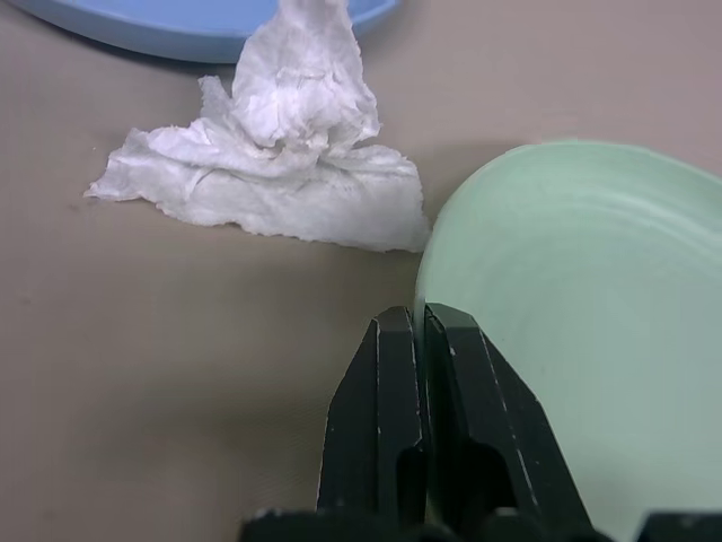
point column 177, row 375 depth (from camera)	0.107m
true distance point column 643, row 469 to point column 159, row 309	0.134m
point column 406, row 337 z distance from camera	0.081m
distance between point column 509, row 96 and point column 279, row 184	0.129m
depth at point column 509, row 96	0.199m
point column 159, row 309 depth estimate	0.114m
